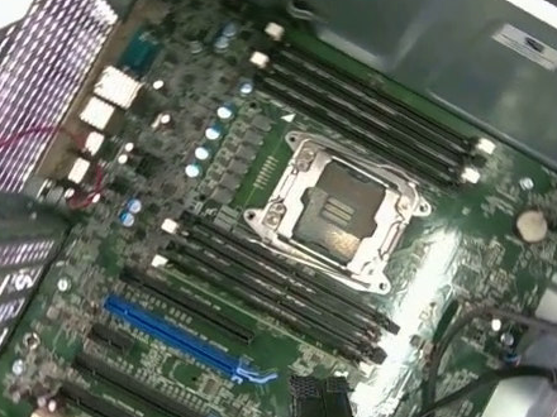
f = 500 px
For the log: distance between the spot at (138, 259) and the spot at (447, 279)?
[A] 4.5 cm
[B] 19.6 cm
[C] 9.4 cm
Answer: B
Say how far the spot at (357, 118) is from the spot at (248, 394).
[A] 18.8 cm
[B] 6.1 cm
[C] 10.7 cm
[D] 32.9 cm
Answer: A
How far back from the lens is the spot at (357, 118)?
[A] 31.5 cm
[B] 16.0 cm
Answer: A
What distance separates the spot at (138, 259) from the camera?
[A] 17.3 cm
[B] 57.4 cm
[C] 9.5 cm
[D] 31.5 cm
Answer: D
Estimate depth: the spot at (248, 394).
[A] 15.0 cm
[B] 45.2 cm
[C] 31.3 cm
[D] 21.7 cm
Answer: C
